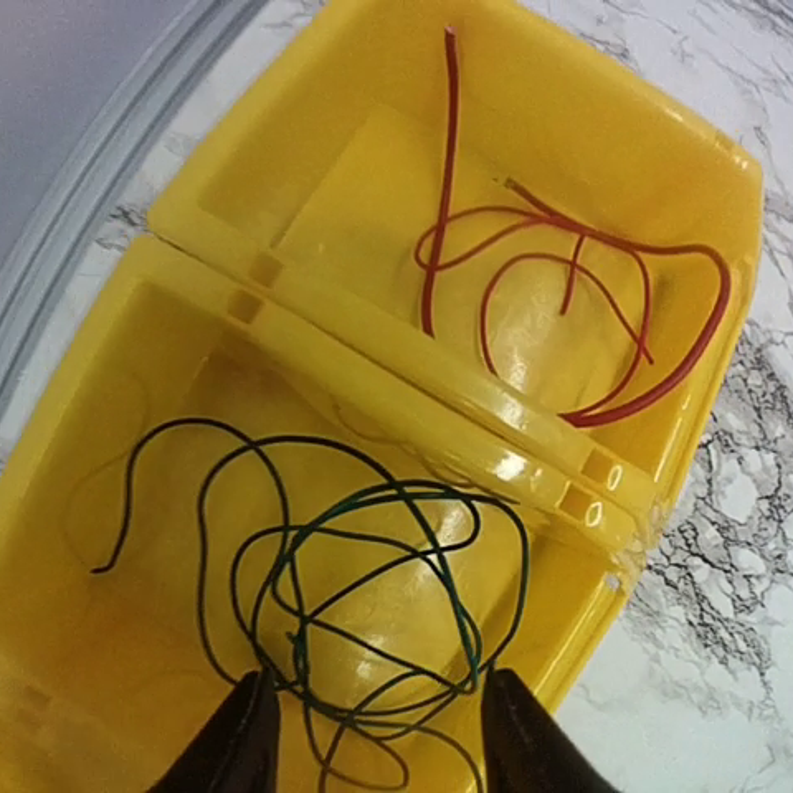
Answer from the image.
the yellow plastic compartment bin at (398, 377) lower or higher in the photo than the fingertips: Higher.
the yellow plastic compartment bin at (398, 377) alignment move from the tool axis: Right: 0.4 cm, then up: 4.2 cm.
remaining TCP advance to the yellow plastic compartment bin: 5.2 cm.
